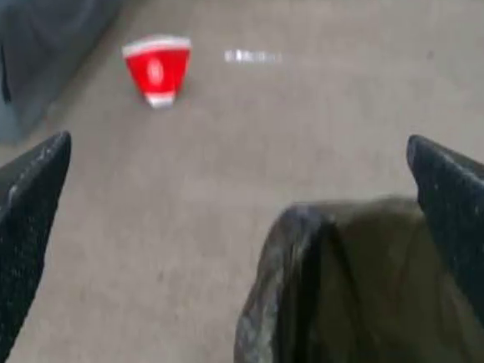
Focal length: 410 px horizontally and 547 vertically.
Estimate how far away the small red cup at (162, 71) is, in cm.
91.7
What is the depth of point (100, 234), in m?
0.695
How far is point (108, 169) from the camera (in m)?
0.804
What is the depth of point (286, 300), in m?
0.319
